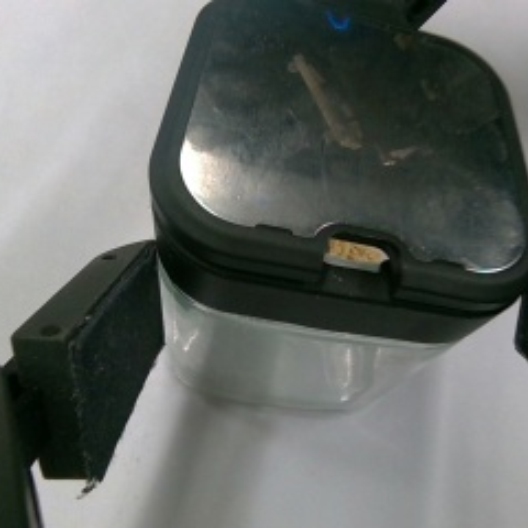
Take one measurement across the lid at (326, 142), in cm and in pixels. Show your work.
Real size: about 6.6 cm
Endpoints: (164, 123), (522, 166)
Size in the image = sqrt((522 - 164)^2 + (166 - 123)^2) = 361 px
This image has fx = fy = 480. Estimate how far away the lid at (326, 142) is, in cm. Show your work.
Depth = focal length * real size / size in the image = 480 * 6.6 / 361 = 8.8 cm
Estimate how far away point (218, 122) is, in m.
0.081
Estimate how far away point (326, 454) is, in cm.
14.8
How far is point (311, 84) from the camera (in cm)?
8.9
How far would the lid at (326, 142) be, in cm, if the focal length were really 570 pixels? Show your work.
Depth = focal length * real size / size in the image = 570 * 6.6 / 361 = 10.4 cm
